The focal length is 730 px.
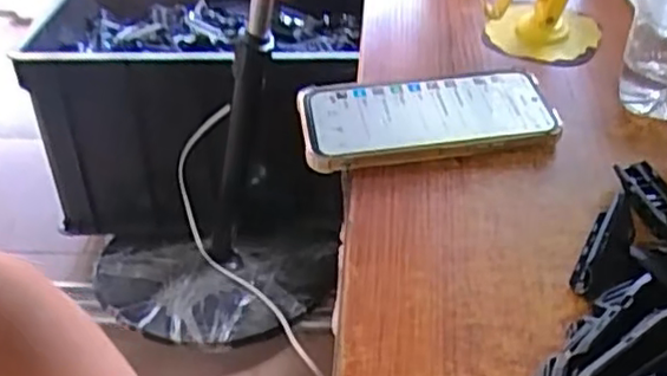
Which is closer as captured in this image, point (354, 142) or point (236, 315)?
point (354, 142)

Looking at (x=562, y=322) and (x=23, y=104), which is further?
(x=23, y=104)

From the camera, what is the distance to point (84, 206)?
1206 millimetres

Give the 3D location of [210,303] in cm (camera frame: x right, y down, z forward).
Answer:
(-17.0, 16.4, 105.5)

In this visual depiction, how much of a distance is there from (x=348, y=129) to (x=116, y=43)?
82.5 cm

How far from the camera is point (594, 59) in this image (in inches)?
21.87

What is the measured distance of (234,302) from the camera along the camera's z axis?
1.06 m

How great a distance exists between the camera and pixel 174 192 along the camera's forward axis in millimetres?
1162

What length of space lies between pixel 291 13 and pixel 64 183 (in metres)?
0.48

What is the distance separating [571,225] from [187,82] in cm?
69.1

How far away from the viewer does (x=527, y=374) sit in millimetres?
343

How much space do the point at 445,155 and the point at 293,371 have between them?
1.974ft

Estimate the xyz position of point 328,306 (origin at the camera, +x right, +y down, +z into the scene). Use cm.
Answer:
(-0.4, 17.8, 109.3)

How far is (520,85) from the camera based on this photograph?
0.50 metres

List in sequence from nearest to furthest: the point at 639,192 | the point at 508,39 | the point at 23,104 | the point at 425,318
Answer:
1. the point at 425,318
2. the point at 639,192
3. the point at 508,39
4. the point at 23,104

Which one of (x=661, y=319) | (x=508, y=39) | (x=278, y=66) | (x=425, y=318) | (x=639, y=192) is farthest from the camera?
(x=278, y=66)

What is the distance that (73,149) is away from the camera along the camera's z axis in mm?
1149

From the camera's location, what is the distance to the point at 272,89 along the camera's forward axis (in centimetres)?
103.4

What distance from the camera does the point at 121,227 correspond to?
1218 millimetres

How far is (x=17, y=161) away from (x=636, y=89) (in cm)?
126.4

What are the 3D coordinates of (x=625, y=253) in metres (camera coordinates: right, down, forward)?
(0.158, 0.035, 0.379)

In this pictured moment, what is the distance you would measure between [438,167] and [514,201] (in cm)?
5.5

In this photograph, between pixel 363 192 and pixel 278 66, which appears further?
pixel 278 66
